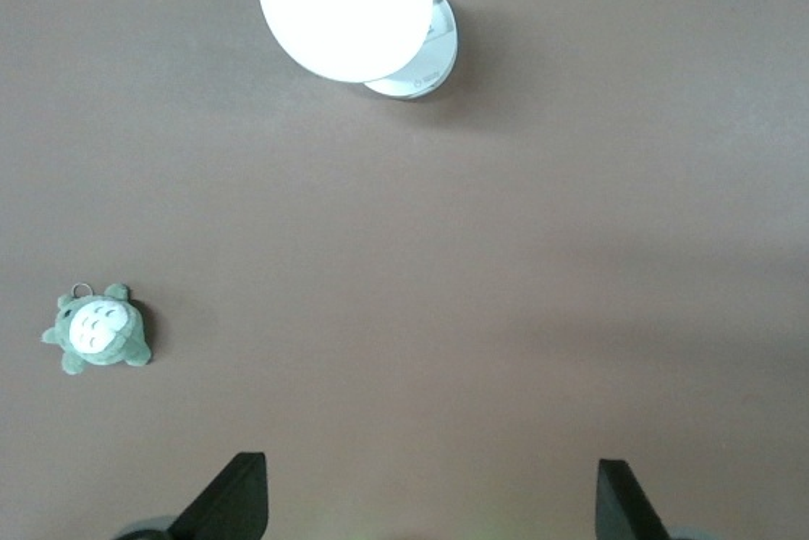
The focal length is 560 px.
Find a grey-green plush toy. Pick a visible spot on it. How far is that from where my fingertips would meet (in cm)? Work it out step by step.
Where the fingertips would meet: at (432, 490), depth ≈ 16.4 cm
Grey-green plush toy: at (97, 330), depth ≈ 60.3 cm
Ahead = object depth − fingertip depth = 60.3 − 16.4 = 43.9 cm
Right of the fingertips ≈ -39.1 cm
Down from the fingertips ≈ -0.5 cm
Distance = √(ahead² + right² + down²) = √(43.9² + (-39.1)² + (-0.5)²) = 58.8 cm
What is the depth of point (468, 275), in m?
0.646
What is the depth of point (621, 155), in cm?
61.3
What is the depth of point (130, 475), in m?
0.713
